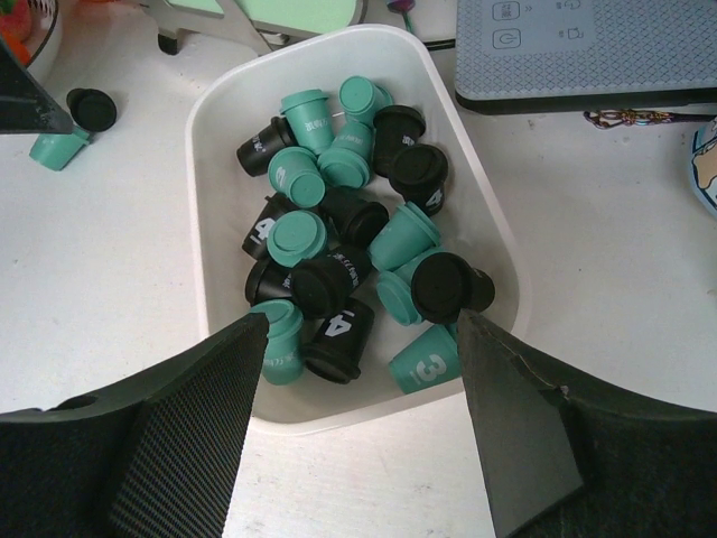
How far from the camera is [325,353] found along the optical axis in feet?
0.768

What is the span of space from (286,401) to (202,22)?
0.313m

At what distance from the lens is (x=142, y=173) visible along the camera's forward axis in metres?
0.363

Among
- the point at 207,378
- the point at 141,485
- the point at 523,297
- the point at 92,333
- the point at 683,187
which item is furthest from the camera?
the point at 92,333

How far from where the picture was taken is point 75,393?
295 mm

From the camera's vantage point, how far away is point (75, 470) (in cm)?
5.4

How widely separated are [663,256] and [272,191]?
0.835 ft

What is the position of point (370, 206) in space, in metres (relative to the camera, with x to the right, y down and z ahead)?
(0.005, -0.039, 0.263)

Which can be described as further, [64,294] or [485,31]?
[64,294]

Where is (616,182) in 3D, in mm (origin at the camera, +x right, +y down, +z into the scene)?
(162, -57, 277)

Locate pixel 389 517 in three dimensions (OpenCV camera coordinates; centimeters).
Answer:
(1.4, 12.8, 22.8)

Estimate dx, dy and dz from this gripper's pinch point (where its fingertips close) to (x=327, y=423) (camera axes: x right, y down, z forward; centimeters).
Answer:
(-0.9, 4.8, 4.3)

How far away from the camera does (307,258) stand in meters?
0.254

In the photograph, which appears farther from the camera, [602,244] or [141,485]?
[602,244]

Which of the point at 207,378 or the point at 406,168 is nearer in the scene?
the point at 207,378

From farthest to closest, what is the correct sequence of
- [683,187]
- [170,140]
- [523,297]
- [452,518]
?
[170,140] > [683,187] > [452,518] > [523,297]

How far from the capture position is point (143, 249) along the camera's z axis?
33.2cm

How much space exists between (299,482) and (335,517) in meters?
0.027

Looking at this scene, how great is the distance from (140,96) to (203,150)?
175mm

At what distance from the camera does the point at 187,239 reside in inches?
12.87

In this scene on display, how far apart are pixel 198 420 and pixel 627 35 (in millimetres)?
309

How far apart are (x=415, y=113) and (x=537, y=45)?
0.085 m

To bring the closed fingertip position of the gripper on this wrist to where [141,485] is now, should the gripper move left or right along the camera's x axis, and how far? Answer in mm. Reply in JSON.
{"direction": "left", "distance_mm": 29}

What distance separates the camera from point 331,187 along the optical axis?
0.294 metres

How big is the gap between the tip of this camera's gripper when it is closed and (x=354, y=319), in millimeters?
98

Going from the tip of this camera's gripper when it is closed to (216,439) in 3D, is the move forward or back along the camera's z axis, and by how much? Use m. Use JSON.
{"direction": "back", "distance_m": 0.046}

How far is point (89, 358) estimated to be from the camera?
30.4 centimetres
